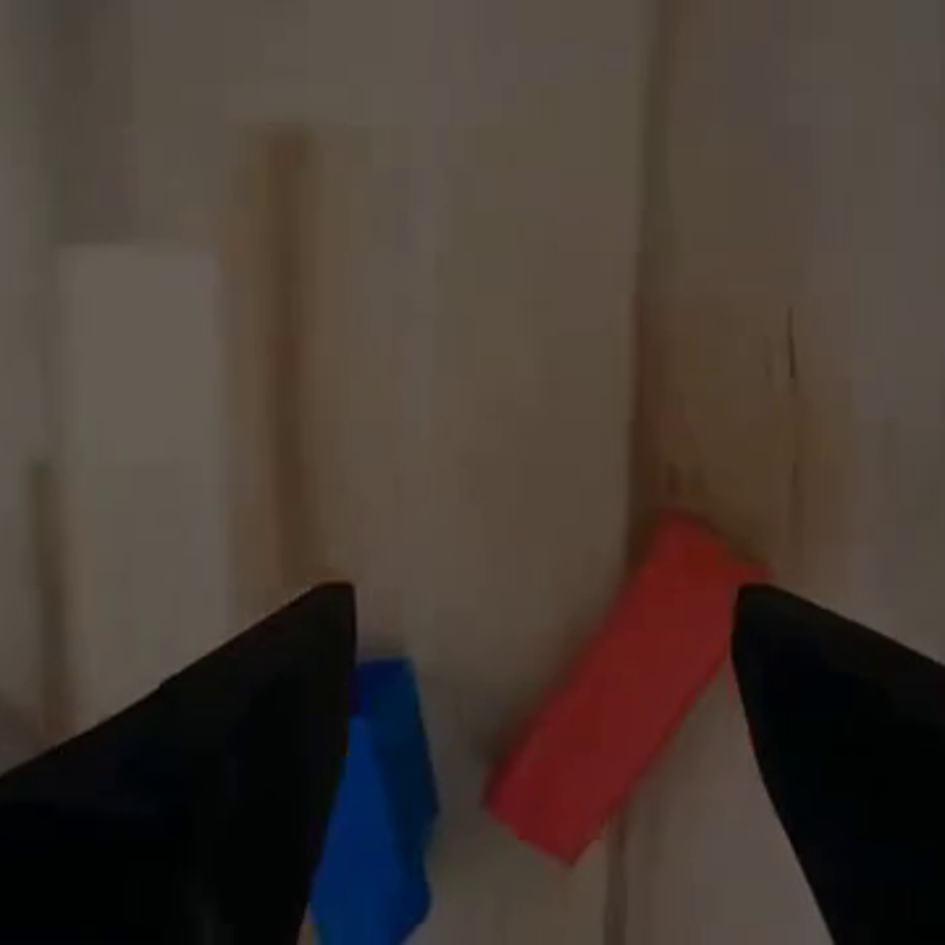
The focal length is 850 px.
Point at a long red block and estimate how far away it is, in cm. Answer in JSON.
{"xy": [652, 657], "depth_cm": 17.1}
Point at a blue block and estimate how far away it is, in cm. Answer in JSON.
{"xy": [374, 875], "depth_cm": 17.4}
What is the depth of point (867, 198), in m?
0.16
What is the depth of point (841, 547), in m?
0.17
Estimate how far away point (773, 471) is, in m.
0.17
